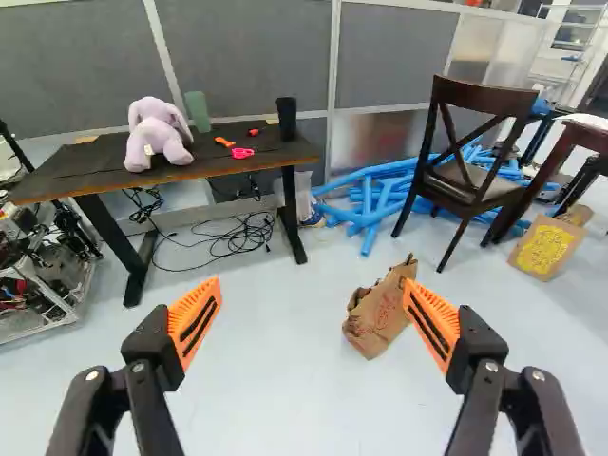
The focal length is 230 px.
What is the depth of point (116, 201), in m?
1.38
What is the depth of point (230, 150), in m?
0.98
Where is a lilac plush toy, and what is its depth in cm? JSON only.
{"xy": [155, 119], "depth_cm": 82.1}
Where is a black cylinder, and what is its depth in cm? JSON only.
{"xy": [286, 104], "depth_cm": 97.1}
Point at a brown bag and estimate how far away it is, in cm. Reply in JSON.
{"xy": [376, 318], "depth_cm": 88.9}
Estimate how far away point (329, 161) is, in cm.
169.7
